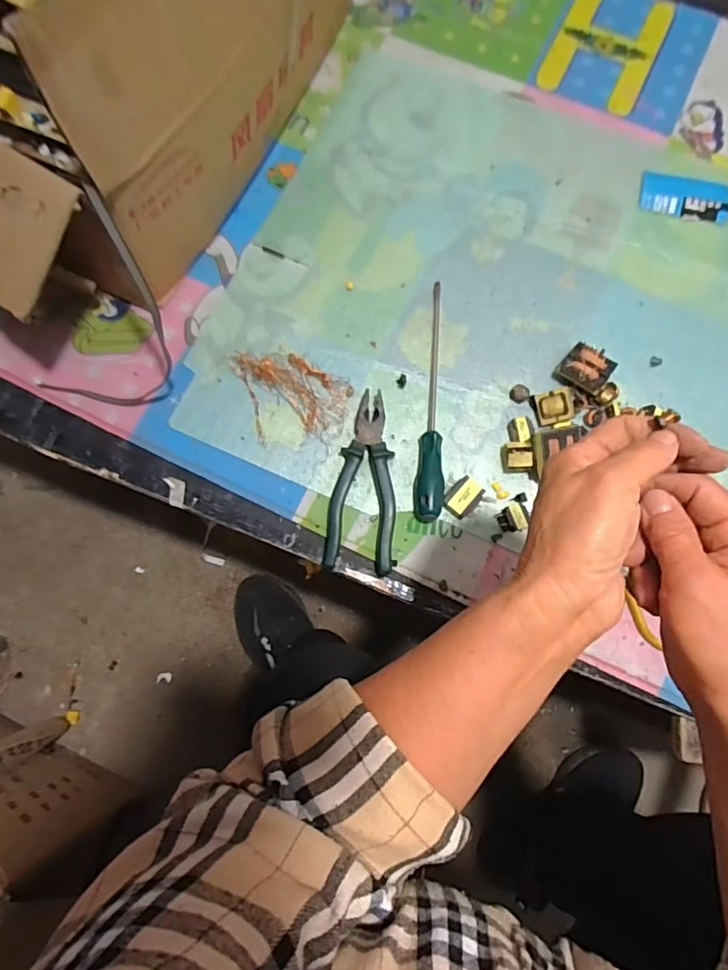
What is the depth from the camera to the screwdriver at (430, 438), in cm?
56.7
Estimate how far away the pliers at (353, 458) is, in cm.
54.8
